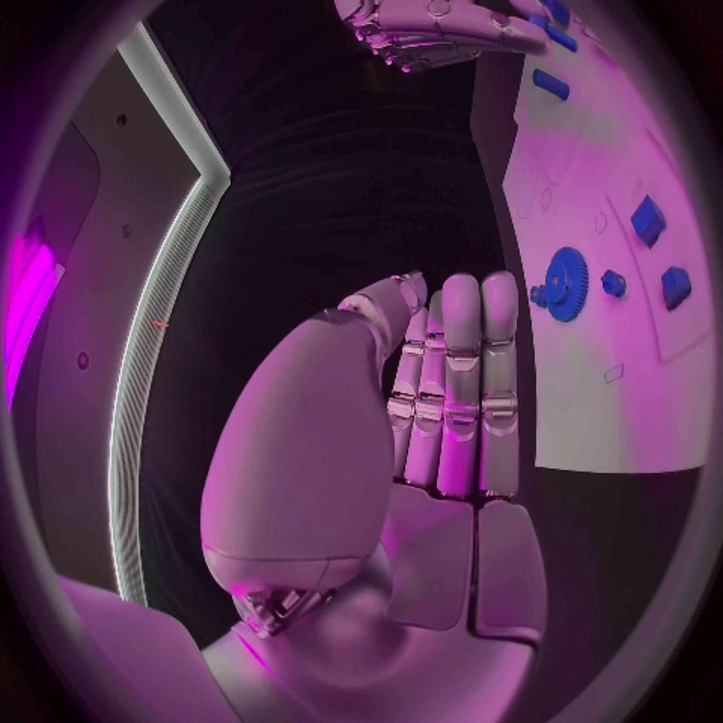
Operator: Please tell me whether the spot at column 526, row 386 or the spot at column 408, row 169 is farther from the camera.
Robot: The farther one is the spot at column 408, row 169.
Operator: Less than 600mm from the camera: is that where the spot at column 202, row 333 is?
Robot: No.
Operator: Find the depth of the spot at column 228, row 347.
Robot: Roughly 816mm.
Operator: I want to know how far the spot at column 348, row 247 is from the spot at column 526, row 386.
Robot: Around 696mm, point to point.
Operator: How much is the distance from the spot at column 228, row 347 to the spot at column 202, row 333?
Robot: roughly 261mm
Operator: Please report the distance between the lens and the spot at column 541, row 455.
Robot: Its depth is about 173mm.
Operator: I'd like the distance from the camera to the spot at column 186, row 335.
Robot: Maybe 940mm.
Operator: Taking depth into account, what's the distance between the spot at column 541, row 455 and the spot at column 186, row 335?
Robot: 1494mm or so.
